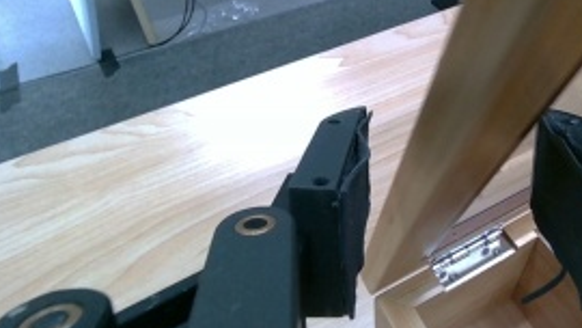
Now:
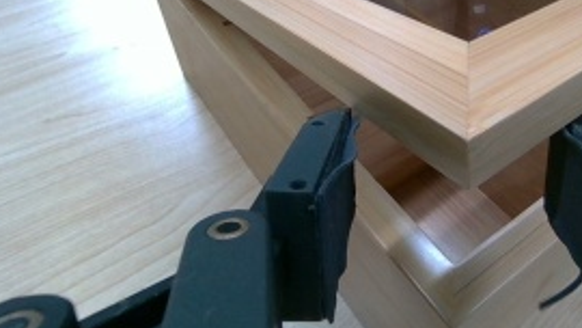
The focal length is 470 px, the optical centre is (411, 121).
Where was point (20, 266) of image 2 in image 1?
out of view
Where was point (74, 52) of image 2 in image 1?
hidden
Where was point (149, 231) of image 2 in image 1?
out of view
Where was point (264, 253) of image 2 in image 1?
on the gripper
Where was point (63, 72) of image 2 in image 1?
out of view
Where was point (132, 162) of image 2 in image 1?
out of view
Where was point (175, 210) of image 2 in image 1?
out of view
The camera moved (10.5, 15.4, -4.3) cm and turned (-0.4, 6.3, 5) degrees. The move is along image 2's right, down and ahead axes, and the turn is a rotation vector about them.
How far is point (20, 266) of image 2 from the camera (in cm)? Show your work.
Same point in image 1: out of view, so can't triangulate
Estimated depth ≈ 19.2 cm
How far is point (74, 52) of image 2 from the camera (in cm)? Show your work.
Same point in image 1: hidden, so can't triangulate
Estimated depth ≈ 29.0 cm
